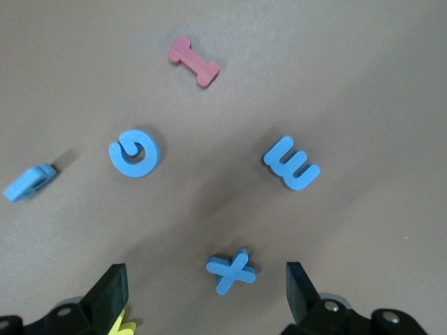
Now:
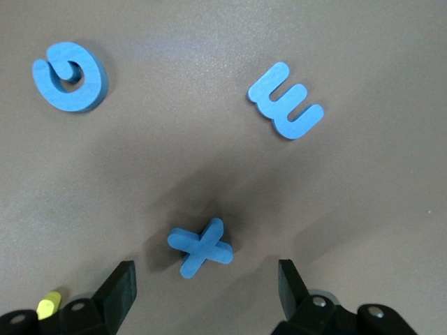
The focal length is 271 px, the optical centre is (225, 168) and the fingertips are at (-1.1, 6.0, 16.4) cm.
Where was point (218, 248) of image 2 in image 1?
[244, 271]
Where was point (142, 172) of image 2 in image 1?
[186, 217]
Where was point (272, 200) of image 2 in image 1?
[285, 234]
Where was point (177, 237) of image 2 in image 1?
[213, 264]
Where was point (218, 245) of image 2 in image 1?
[244, 269]
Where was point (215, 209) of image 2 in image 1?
[241, 242]
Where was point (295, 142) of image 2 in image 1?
[300, 192]
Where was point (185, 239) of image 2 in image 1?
[219, 265]
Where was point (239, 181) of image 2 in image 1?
[259, 220]
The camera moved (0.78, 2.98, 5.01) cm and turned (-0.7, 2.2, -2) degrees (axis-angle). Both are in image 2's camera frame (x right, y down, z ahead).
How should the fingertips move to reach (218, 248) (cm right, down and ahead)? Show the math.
Match in image 1: (244, 271)
Lens distortion: small, but there's too little parallax to triangulate reliably
Depth ≈ 15.0 cm
Right of the camera = (x - centre x) × depth / focal length = (218 - 225) × 15.0 / 271 = -0.4 cm
Down from the camera = (y - centre y) × depth / focal length = (248 - 168) × 15.0 / 271 = 4.4 cm
From the fingertips = (right, down, depth) - fingertips = (-0.4, 4.4, 15.0) - (-1.1, 6.0, 16.4) = (0.7, -1.6, -1.4) cm
Between the fingers? maybe
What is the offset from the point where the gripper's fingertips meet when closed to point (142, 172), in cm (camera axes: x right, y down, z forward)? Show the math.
Match in image 1: (186, 217)
Lens distortion: small
Without the rotation = (186, 217) rotated by (0.7, -2.2, 2) degrees = (174, 212)
Shift in y = 212 - 172 = 40 px
Pixels from centre = 212 - 168 = 44 px
Depth = (focal length × move down - pixels from centre × move ahead) / shift = (271 × 2.98 - 44 × 5.01) / 40 = (807.58 - 220.44) / 40 = 587.14 / 40 = 14.7 cm
Right of the camera = (x - centre x) × depth / focal length = (142 - 225) × 14.7 / 271 = -4.5 cm
Down from the camera = (y - centre y) × depth / focal length = (172 - 168) × 14.7 / 271 = 0.2 cm
From the fingertips = (right, down, depth) - fingertips = (-4.5, 0.2, 14.7) - (-1.1, 6.0, 16.4) = (-3.4, -5.8, -1.7) cm
Between the fingers? no
